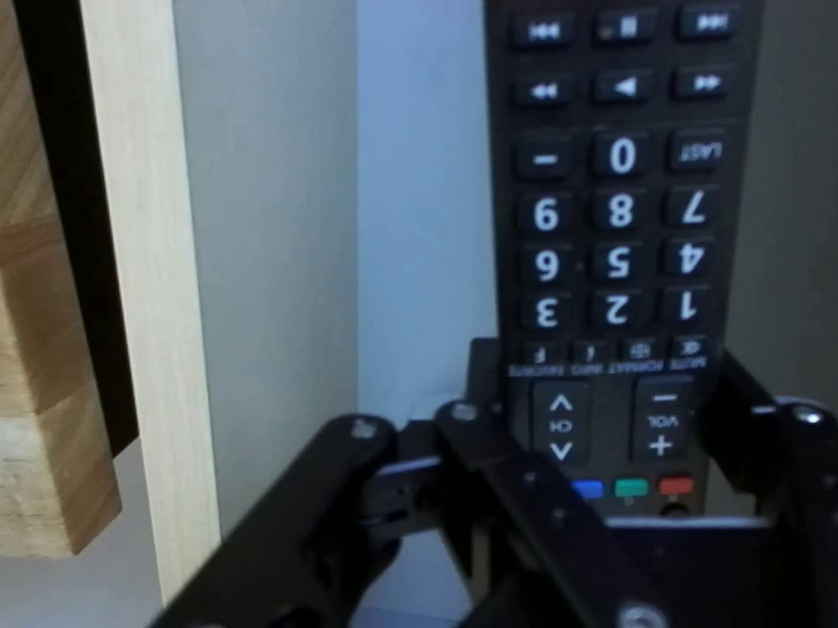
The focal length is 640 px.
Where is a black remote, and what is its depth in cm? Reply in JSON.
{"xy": [621, 77], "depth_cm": 11.2}
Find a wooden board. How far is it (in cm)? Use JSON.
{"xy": [15, 489], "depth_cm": 21.5}
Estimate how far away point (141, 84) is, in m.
0.18
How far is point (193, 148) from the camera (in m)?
0.20
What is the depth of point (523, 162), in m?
0.12
